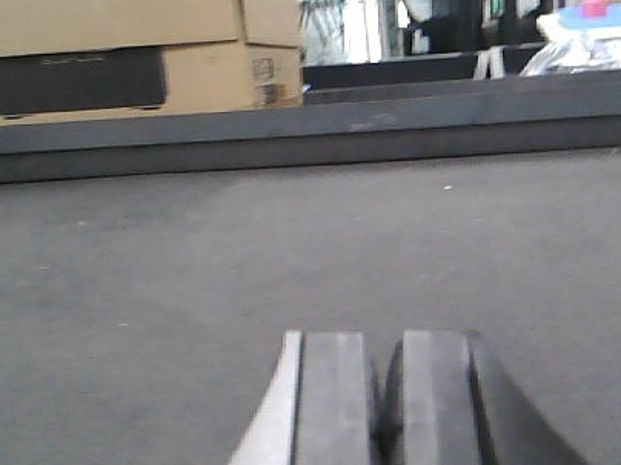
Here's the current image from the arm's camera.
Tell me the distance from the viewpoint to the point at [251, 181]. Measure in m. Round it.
~0.93 meters

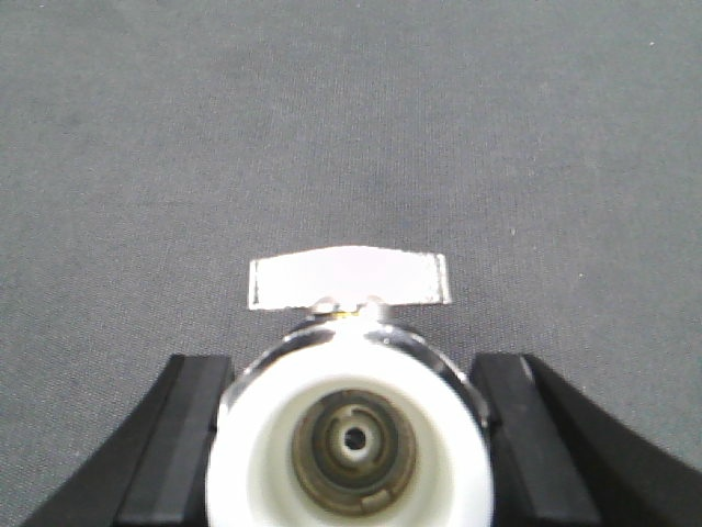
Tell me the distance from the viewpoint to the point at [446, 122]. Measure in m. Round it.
~0.43 meters

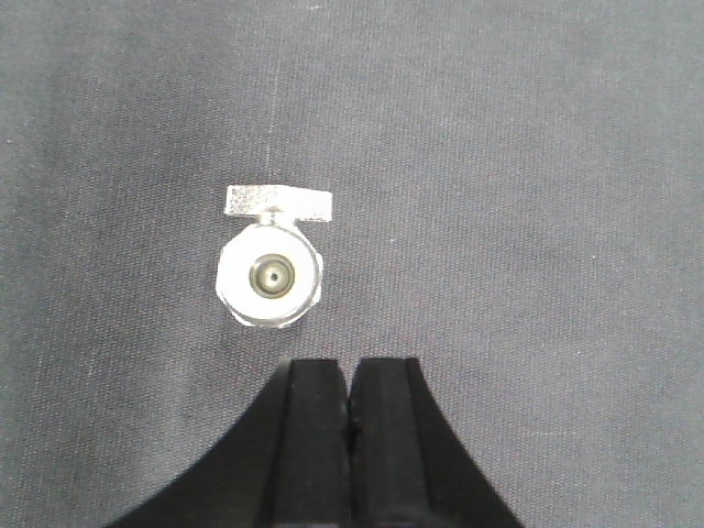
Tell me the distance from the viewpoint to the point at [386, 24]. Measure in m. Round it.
~0.31 meters

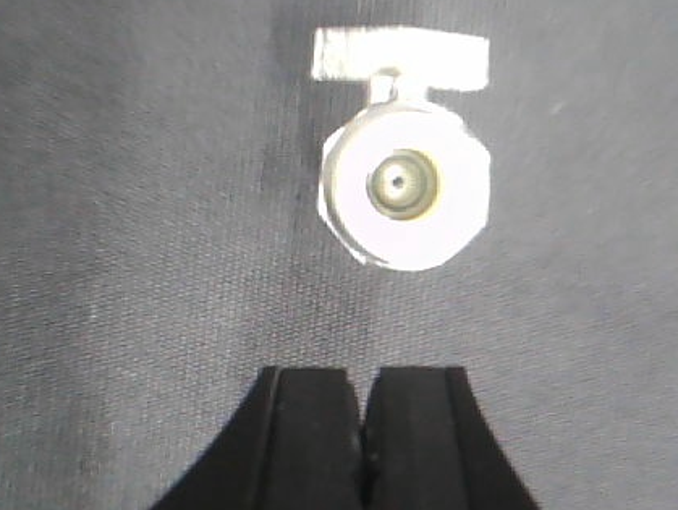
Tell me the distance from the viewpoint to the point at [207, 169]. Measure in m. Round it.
~0.27 meters

